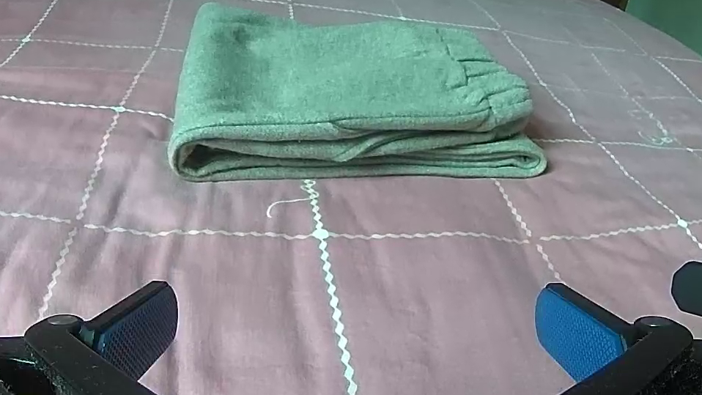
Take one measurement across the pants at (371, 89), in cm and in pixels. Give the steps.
Real size ≈ 27.1 cm
Edges: (177, 92), (527, 88)
Apparent size = sqrt((527 - 177)^2 + (92 - 88)^2) = 350 px
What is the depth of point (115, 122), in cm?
39.2
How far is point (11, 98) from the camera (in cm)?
39.8
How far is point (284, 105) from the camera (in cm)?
38.6
